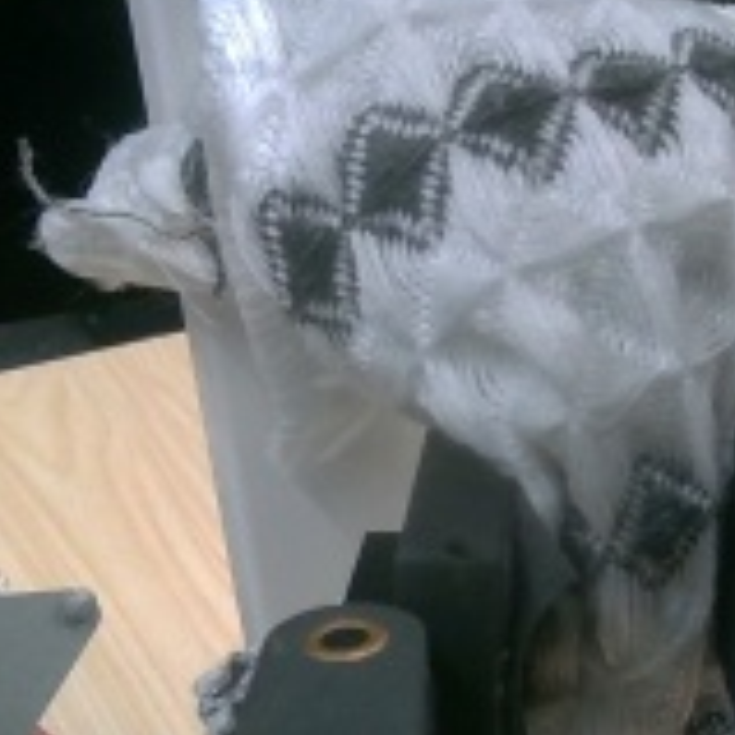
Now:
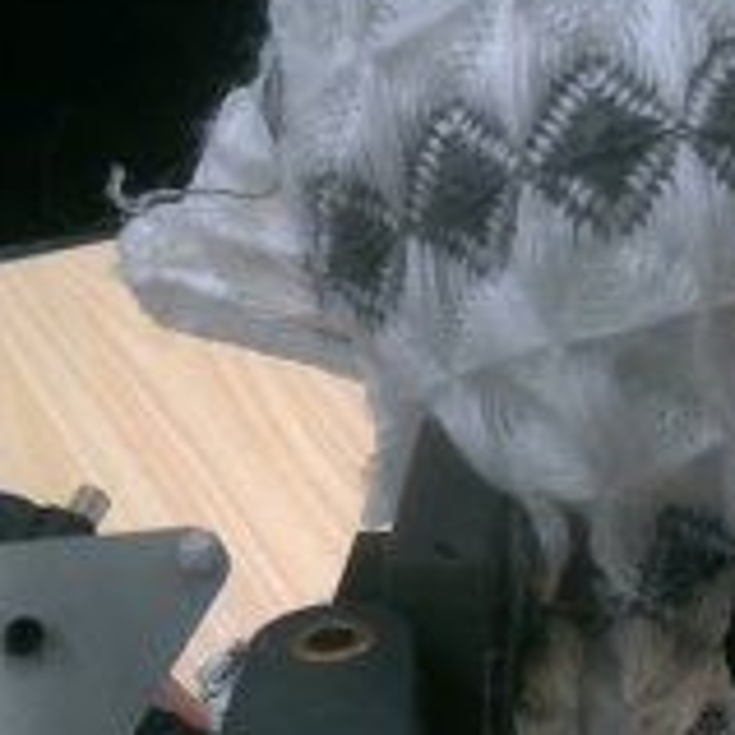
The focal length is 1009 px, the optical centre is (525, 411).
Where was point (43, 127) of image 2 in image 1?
out of view
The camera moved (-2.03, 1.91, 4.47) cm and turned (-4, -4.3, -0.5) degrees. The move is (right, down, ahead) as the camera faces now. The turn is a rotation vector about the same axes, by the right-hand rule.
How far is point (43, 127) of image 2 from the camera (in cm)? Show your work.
In image 1: out of view, so can't triangulate
Estimated depth: about 114.3 cm
